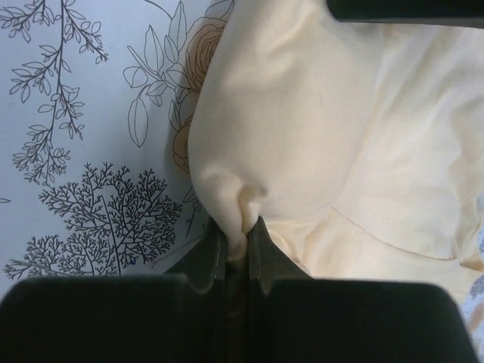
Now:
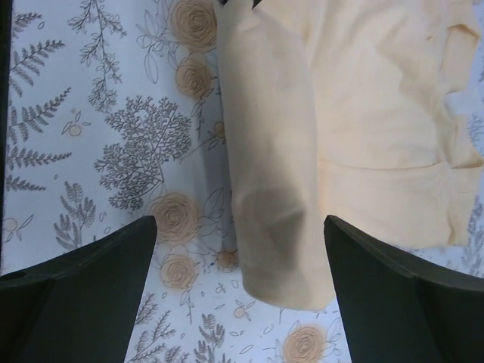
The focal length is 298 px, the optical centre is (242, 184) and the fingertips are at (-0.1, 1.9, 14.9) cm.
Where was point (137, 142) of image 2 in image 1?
[90, 235]
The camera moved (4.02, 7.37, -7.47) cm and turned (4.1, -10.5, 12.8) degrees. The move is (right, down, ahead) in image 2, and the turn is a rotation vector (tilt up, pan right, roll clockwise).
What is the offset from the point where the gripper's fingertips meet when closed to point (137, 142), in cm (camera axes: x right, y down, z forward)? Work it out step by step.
Match in image 1: (90, 235)
Lens distortion: small
Corrected for the turn = (90, 235) rotated by (-4.1, 10.5, -12.8) degrees = (167, 278)
Parallax in y = 278 - 142 = 136 px
Pixels from centre = 278 - 184 = 94 px
Depth = (focal length * move down - pixels from centre * move ahead) / parallax = (298 * 7.37 - 94 * (-7.47)) / 136 = (2196.26 - (-702.18)) / 136 = 2898.44 / 136 = 21.3 cm
Right of the camera = (x - centre x) * depth / focal length = (137 - 242) * 21.3 / 298 = -7.5 cm
Down from the camera = (y - centre y) * depth / focal length = (142 - 184) * 21.3 / 298 = -3.0 cm
Offset = (right, down, depth) - fingertips = (-7.5, -3.0, 21.3) - (-0.1, 1.9, 14.9) = (-7.4, -4.9, 6.4) cm
Would the fingertips close on that exact spot? no
